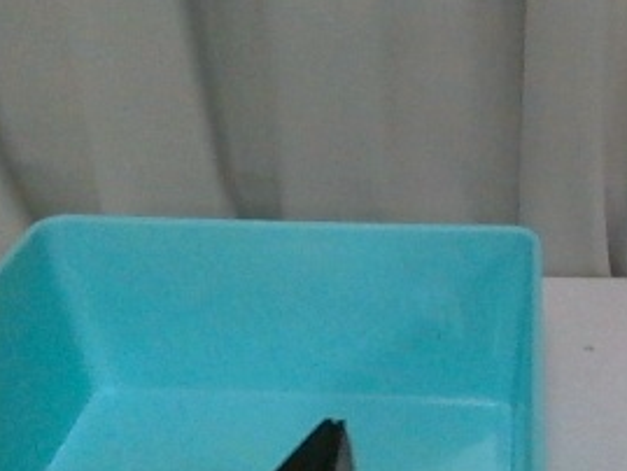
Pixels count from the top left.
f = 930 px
- So how far away from us is the surface at 229,106 in this picture (cm)? No need to be exact.
= 55
- Between the surface at 59,404 and the surface at 385,388, what's the distance (cm)? No need to be exact.
= 16
- From where the camera sits, does the surface at 374,374 lie nearer than the surface at 127,141? Answer yes or no.
= yes
- How far from the camera would you say the surface at 385,388 is (cm)? No need to be exact.
= 48
- Camera distance of the surface at 59,404 (cm)? No need to be exact.
= 48
- Quick one: depth of the surface at 420,467 (cm)? No need to be exact.
= 44
- What is the Euclidean distance between the surface at 420,467 and the surface at 374,374 (cm)? No need to be exact.
= 6
- Say the depth of the surface at 383,43. Give it in cm. No need to be exact.
= 49
